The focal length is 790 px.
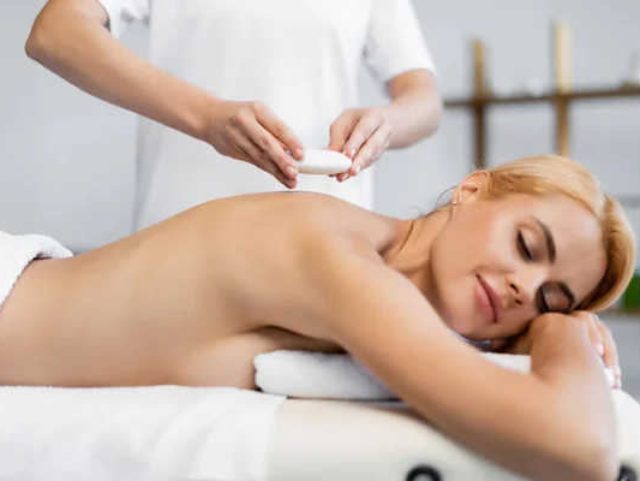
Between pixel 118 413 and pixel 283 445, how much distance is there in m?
0.20

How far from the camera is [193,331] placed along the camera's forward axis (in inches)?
41.8

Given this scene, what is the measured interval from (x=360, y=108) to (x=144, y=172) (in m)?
0.54

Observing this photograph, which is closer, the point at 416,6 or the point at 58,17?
the point at 58,17

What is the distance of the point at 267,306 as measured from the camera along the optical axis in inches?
40.2

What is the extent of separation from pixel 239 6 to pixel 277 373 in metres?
0.87

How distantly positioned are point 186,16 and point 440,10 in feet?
8.09

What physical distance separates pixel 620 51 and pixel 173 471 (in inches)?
131

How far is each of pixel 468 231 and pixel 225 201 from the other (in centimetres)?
36

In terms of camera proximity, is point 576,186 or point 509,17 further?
point 509,17

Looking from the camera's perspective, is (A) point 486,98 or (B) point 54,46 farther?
(A) point 486,98

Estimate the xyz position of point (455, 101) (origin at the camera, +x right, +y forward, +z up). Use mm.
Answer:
(632, 3686, 646)

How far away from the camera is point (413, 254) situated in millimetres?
1227

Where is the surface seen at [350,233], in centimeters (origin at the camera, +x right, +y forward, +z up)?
(4, 105, 1)

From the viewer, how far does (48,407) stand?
3.04ft

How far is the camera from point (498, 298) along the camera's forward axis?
1.11 metres

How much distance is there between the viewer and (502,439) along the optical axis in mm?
793

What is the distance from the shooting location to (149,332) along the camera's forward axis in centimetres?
107

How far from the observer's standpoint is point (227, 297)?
41.2 inches

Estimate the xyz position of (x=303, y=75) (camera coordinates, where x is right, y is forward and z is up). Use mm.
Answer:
(-35, 1648, 344)

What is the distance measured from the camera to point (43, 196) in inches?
130

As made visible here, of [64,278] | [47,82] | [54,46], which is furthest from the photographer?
[47,82]

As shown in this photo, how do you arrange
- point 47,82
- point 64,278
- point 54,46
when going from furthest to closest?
1. point 47,82
2. point 54,46
3. point 64,278
